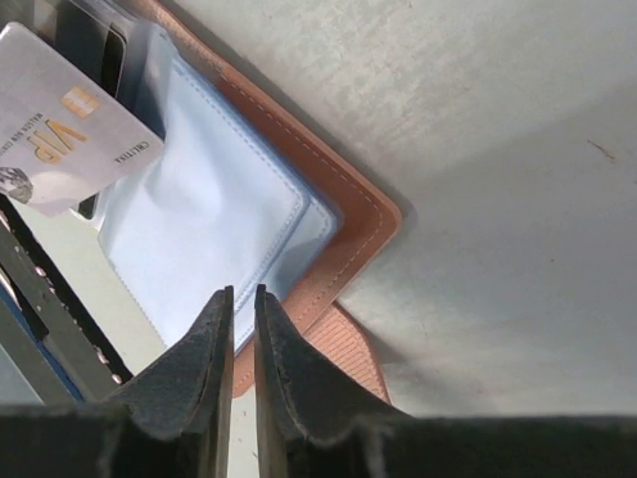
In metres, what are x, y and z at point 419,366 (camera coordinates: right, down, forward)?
(0.027, 0.035, 0.157)

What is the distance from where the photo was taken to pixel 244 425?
0.226 meters

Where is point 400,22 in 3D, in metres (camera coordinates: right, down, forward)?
(0.016, -0.044, 0.114)

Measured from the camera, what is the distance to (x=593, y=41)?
0.099 m

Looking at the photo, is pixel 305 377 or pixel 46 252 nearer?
pixel 305 377

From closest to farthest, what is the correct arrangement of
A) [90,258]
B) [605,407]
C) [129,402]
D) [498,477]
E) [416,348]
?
[498,477], [129,402], [605,407], [416,348], [90,258]

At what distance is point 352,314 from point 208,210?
0.050m

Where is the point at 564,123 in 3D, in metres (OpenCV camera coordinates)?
(0.045, -0.021, 0.108)

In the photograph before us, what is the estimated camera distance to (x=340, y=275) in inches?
5.93

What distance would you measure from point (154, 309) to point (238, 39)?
9.6 cm

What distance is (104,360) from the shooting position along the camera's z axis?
0.271 m

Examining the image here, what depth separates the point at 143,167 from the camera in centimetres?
16.4

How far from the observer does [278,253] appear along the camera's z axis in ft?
0.468

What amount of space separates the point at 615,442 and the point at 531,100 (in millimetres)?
86

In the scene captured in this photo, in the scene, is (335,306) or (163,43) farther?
(335,306)

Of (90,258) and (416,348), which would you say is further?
(90,258)

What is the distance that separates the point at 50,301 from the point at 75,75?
166mm

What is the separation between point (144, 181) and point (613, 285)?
125 mm

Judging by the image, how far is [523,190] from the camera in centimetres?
11.8

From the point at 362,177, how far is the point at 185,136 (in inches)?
1.96

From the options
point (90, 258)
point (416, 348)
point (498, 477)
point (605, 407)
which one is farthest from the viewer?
point (90, 258)

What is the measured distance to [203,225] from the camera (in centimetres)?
15.6

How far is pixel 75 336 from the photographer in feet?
0.904
